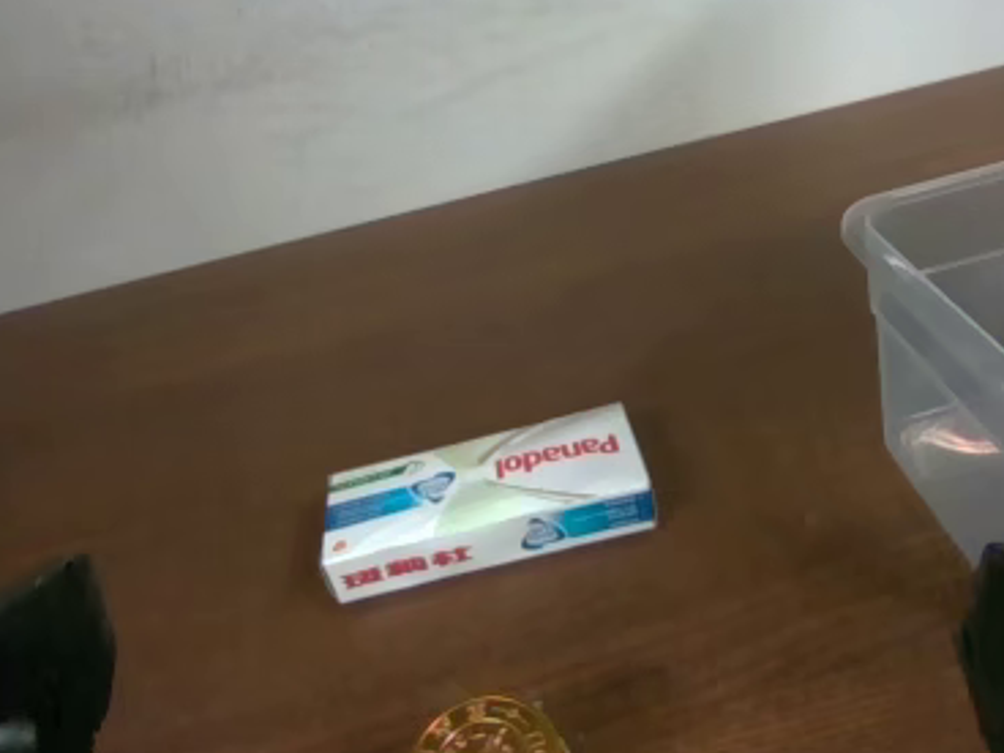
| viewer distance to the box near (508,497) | 32.6 cm |
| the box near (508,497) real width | 4.8 cm |
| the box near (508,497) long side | 12.1 cm |
